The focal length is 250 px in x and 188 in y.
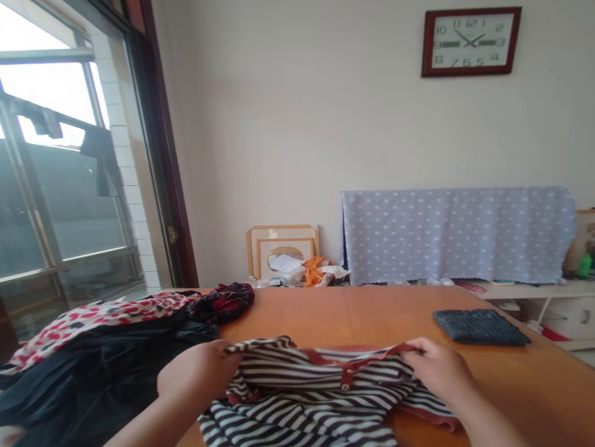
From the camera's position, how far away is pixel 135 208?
1617 millimetres

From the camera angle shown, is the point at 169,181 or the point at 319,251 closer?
the point at 169,181

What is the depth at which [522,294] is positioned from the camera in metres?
1.329

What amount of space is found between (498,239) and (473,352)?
4.229ft

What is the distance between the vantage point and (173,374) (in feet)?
1.032

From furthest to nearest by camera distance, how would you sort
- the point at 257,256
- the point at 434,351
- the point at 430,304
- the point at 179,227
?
the point at 257,256, the point at 179,227, the point at 430,304, the point at 434,351

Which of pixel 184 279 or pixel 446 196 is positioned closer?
pixel 446 196

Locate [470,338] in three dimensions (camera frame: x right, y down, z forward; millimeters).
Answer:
(388, 342, 509)

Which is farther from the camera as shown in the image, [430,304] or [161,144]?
[161,144]

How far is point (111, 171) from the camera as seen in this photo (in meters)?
2.514

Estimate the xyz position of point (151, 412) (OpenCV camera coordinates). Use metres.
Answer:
(-0.156, 0.269, 0.259)

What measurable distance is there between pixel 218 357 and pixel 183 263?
1442 mm

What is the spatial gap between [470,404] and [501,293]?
1458 mm

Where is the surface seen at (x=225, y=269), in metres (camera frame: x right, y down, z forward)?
(-0.528, 0.453, 1.869)

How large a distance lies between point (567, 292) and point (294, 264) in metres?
1.647

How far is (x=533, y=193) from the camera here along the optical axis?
137.4 centimetres

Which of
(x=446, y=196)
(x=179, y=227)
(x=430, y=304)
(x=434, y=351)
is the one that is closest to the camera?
(x=434, y=351)

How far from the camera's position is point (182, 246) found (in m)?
1.639

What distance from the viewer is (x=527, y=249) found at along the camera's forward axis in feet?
4.747

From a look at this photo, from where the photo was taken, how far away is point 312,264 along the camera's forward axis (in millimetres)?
1521

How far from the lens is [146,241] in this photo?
64.84 inches

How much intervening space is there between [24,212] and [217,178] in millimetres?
2081

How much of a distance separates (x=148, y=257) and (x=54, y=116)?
146.4 cm
